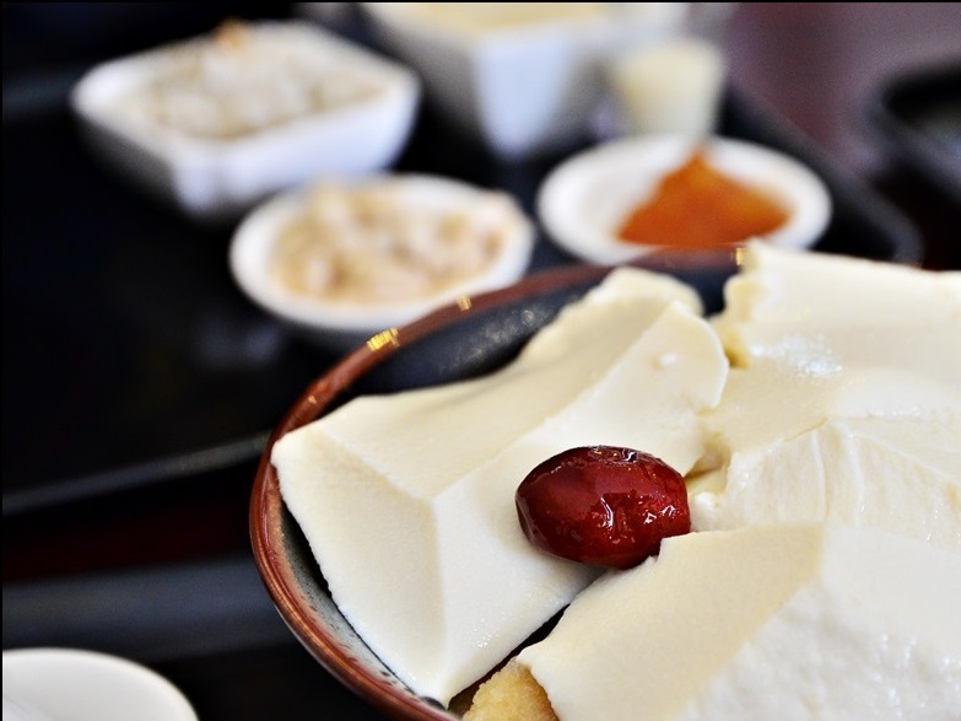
measured depth of the small round white bowl at (x=365, y=316) (cm)	46.9
estimated depth of the point at (x=156, y=337) (cm)	48.3
lens-to-point at (x=830, y=396) distance (cm)	34.1
more distant: the white saucer at (x=640, y=171) or the red candied jujube	white saucer
viewer distance to the small white dish at (x=244, y=96) (cm)	54.7
larger camera distance the point at (x=328, y=172) or the point at (x=341, y=608)	point at (x=328, y=172)
